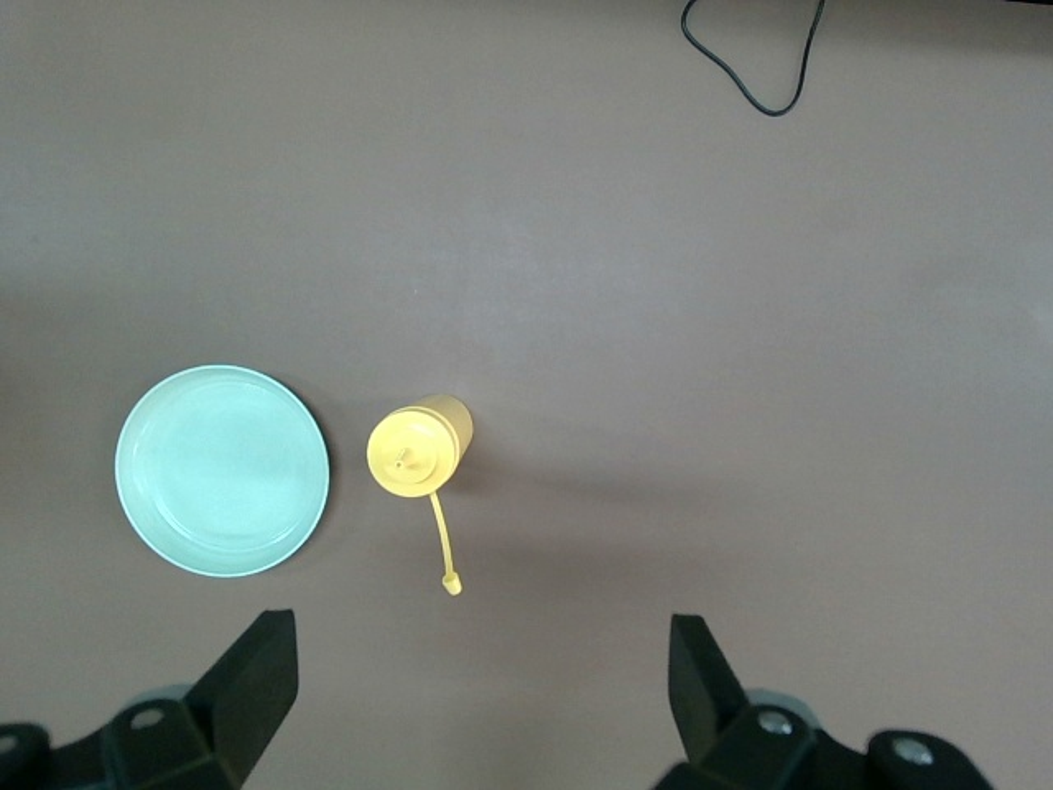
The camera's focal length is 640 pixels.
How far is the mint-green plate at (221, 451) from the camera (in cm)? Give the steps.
True size ≈ 19.7 cm
Edge pixels: (115, 471), (328, 471)
Size in pixels = 328 - 115 = 213 px
Depth = focal length · true size / size in pixels = 640 · 19.7 / 213 = 59.2 cm
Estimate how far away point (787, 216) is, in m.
0.60
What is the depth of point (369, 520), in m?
0.61
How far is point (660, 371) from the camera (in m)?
0.61
